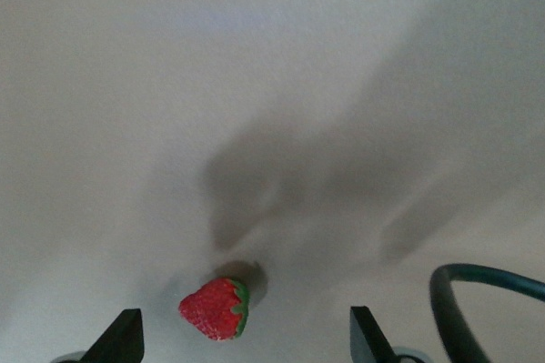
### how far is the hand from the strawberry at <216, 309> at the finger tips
approx. 2.4 cm

